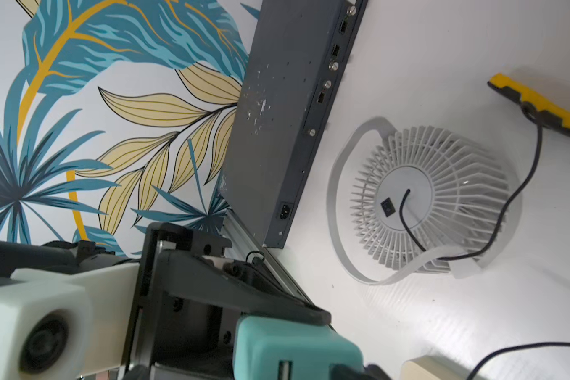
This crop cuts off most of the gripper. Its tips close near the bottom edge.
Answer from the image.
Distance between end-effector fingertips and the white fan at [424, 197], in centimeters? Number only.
21.7
